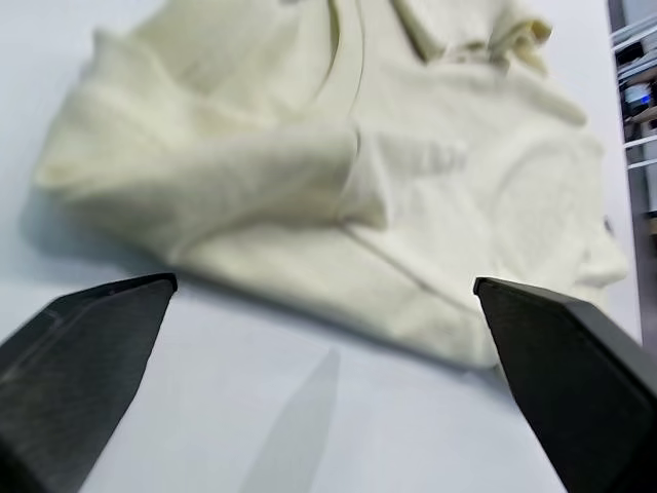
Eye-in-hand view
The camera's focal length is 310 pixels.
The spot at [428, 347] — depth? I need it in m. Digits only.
0.160
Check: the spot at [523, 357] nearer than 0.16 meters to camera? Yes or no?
yes
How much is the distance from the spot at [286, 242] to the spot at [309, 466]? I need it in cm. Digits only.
9.0
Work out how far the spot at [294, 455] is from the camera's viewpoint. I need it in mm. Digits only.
123
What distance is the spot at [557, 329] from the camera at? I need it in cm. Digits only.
6.4
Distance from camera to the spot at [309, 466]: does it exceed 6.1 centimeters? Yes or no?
yes
